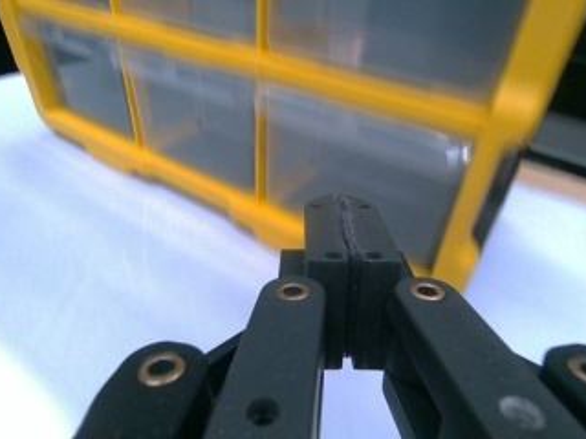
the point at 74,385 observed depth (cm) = 18
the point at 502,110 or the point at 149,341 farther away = point at 149,341
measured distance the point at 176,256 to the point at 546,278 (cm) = 24
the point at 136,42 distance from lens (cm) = 26
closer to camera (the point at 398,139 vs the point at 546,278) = point at 398,139
